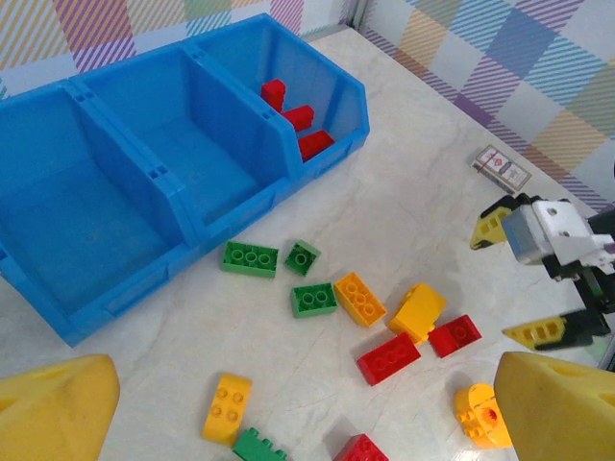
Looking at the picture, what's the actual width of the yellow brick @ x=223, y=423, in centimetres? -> About 3.2 cm.
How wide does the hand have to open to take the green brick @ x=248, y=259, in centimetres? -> roughly 3.5 cm
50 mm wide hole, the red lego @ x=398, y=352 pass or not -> Yes
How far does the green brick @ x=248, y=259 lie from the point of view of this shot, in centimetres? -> Maybe 45.8 cm.
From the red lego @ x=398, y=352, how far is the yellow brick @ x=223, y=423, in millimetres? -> Roughly 197 mm in a straight line.
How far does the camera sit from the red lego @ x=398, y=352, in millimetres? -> It's about 416 mm away.
